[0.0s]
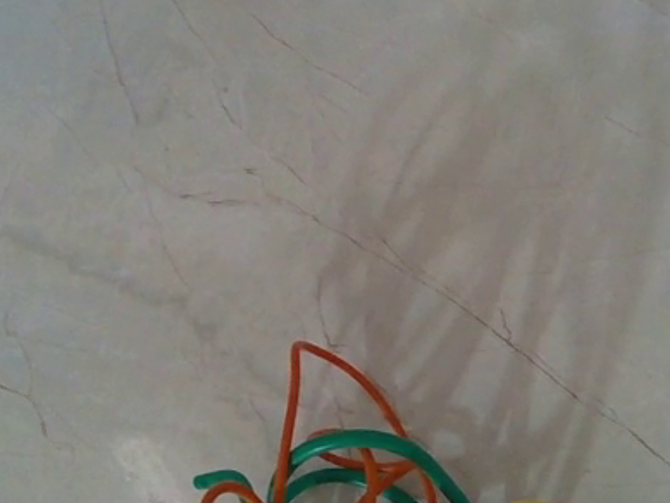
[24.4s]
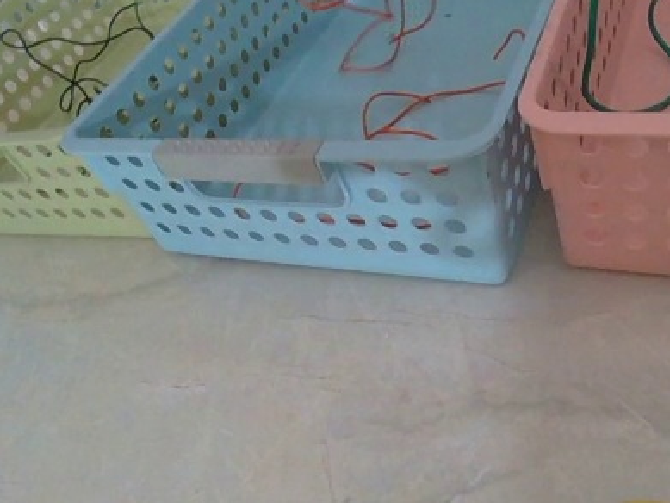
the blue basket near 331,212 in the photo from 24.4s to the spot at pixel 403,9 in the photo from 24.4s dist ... 26.0 cm
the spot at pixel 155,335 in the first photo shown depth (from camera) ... 16.6 cm
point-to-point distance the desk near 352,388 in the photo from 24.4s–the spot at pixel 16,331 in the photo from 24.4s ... 20.6 cm
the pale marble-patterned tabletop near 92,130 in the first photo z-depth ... 19.0 cm
